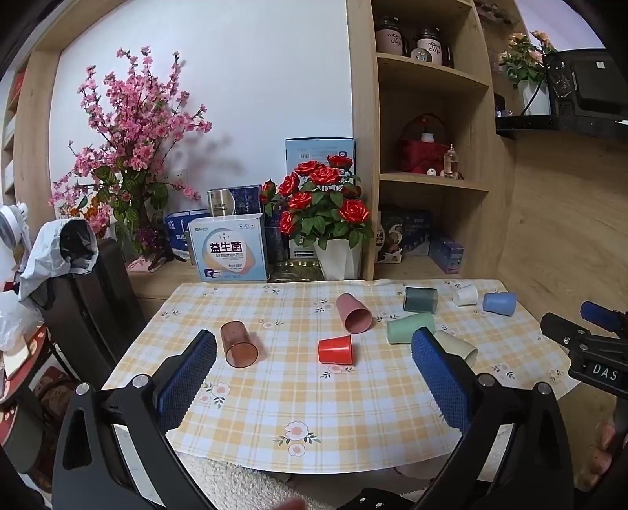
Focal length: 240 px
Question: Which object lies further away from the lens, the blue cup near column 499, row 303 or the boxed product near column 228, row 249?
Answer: boxed product

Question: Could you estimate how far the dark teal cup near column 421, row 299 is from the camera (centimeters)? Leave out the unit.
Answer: 60.3

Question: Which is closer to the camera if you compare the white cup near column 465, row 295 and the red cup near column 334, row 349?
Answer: red cup

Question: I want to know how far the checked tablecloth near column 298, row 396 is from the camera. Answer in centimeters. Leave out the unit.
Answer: 40.2

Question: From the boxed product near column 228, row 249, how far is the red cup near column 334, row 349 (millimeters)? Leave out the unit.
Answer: 551

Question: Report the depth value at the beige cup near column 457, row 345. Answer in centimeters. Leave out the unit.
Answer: 41.5

